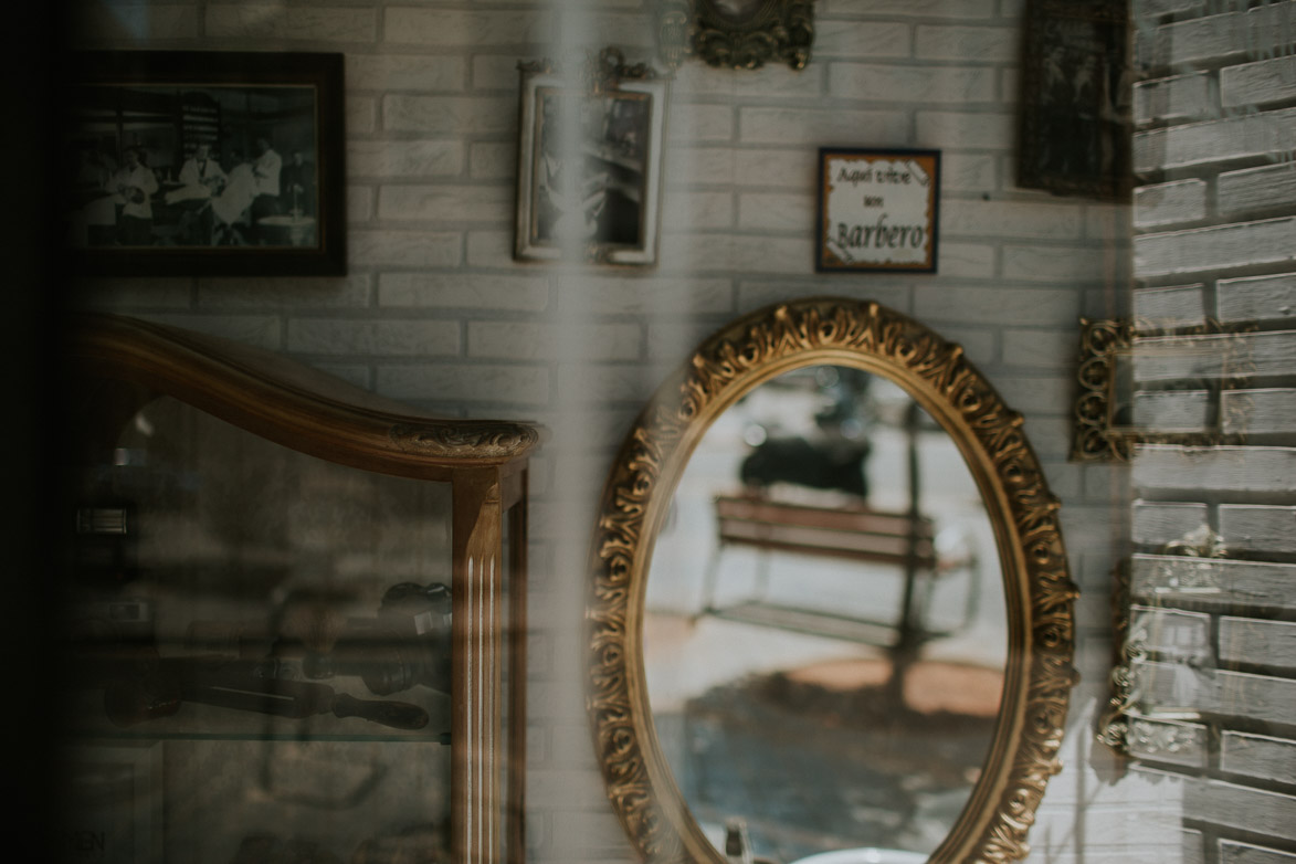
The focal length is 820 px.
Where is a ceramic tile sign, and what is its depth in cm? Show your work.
Pixel: (877, 210)
Edge pixels: (838, 271), (916, 150)
Apparent span = √((916 - 838)² + (271 - 150)²) = 144 px
Real span ≈ 19.3 cm
Depth = focal length × real span / apparent span = 820 × 19.3 / 144 = 109.9 cm
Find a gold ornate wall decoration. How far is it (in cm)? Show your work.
Pixel: (1120, 383)
Edge pixels: (1076, 399), (1253, 370)
Apparent span = √((1253 - 1076)² + (399 - 370)²) = 179 px
Real span ≈ 24.3 cm
Depth = focal length × real span / apparent span = 820 × 24.3 / 179 = 111.3 cm
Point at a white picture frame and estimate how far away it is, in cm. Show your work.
Pixel: (601, 160)
Edge pixels: (586, 260), (604, 52)
Apparent span = √((604 - 586)² + (260 - 52)²) = 209 px
Real span ≈ 27.4 cm
Depth = focal length × real span / apparent span = 820 × 27.4 / 209 = 107.5 cm
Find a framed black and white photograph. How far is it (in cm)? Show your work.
Pixel: (204, 164)
Edge pixels: (65, 160), (343, 166)
Apparent span = √((343 - 65)² + (166 - 160)²) = 278 px
Real span ≈ 35.6 cm
Depth = focal length × real span / apparent span = 820 × 35.6 / 278 = 105.0 cm
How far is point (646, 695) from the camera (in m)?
1.070
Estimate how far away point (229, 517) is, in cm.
96.0
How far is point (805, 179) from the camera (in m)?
1.094
